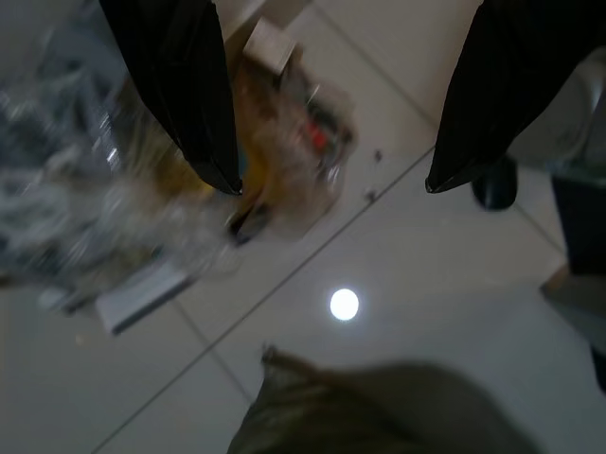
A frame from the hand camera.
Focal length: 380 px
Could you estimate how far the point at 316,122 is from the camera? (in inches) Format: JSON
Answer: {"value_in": 25.3}
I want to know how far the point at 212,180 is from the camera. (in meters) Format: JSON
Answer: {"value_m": 0.102}
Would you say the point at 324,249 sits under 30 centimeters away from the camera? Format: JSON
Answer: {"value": false}
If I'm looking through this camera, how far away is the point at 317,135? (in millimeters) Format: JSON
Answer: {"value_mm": 633}
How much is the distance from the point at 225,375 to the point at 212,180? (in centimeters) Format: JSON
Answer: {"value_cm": 71.6}
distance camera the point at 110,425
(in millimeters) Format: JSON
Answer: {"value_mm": 800}
